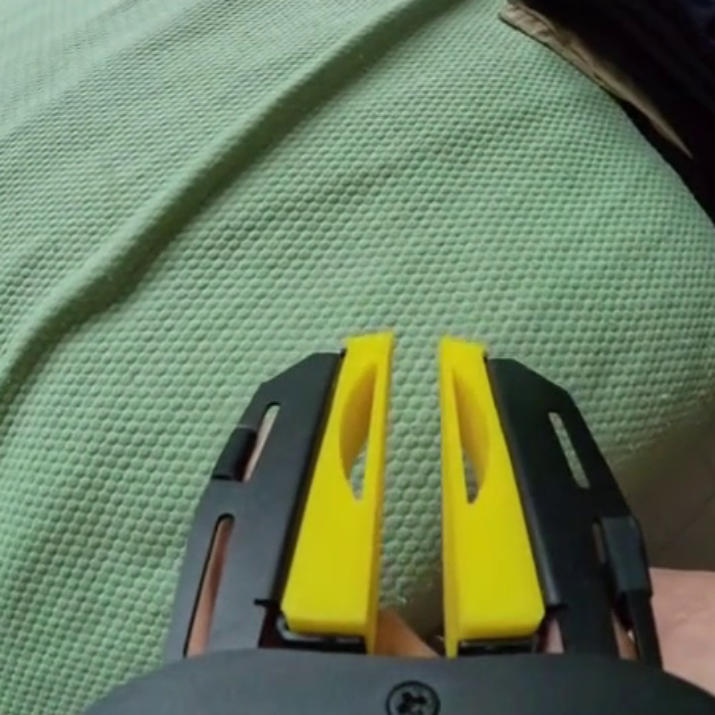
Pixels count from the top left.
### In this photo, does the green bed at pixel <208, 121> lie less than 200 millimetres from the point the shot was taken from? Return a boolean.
false

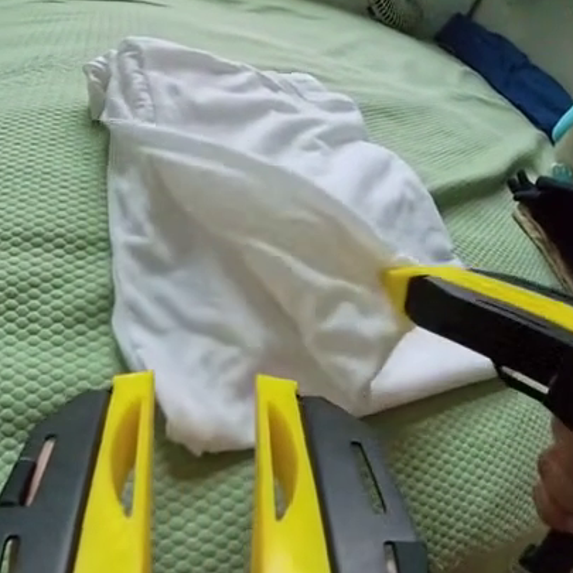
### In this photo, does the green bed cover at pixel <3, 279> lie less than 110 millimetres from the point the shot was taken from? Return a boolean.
false

